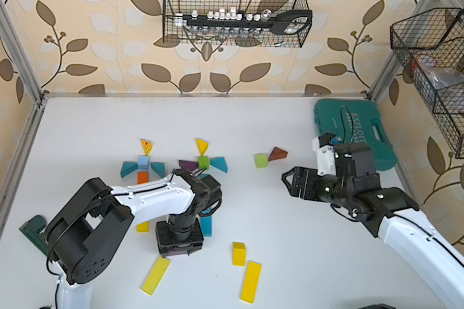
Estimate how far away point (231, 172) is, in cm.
103.7
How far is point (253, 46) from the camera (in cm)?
113.2
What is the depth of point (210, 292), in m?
0.825
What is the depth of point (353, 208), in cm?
60.2
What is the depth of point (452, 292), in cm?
45.4
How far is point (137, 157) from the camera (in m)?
1.049
